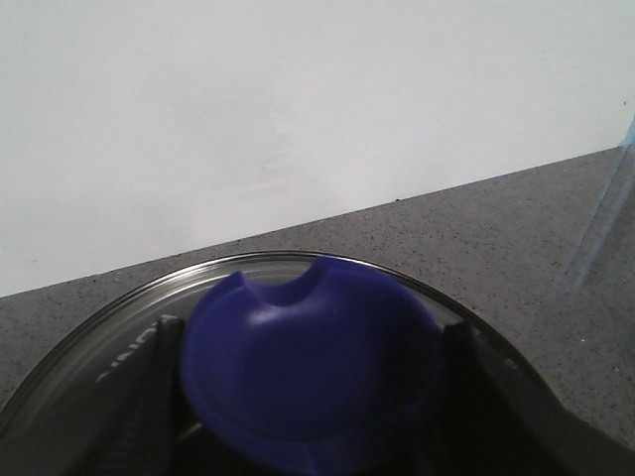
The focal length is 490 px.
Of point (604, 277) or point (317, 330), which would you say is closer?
point (317, 330)

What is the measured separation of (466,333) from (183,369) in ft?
0.192

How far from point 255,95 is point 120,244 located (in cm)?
15.9

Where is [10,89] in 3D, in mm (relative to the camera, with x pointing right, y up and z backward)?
(-184, 77, -295)

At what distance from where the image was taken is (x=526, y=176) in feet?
1.829

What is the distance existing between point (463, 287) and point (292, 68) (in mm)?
225

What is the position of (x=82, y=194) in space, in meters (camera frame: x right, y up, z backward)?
(-0.169, 0.017, -0.353)

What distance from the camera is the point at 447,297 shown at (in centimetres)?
20.0

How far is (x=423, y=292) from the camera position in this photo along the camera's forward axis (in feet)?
0.659

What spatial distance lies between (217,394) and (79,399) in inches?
1.14

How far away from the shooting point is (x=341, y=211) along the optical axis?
1.565 feet

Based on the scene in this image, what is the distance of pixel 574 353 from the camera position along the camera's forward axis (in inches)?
14.24

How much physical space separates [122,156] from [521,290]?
13.07 inches

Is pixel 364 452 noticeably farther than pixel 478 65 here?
No

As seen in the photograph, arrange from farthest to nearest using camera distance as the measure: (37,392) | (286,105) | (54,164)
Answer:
(286,105), (54,164), (37,392)

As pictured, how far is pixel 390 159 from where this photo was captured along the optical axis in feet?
1.527

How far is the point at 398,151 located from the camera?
1.523ft

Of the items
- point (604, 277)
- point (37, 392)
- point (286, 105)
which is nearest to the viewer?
point (37, 392)

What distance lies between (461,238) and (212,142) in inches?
9.63

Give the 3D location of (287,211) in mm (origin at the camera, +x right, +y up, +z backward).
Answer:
(-28, 6, -448)

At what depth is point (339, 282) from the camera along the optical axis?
118 mm

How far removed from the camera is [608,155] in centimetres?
60.6

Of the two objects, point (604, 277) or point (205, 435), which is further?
point (604, 277)
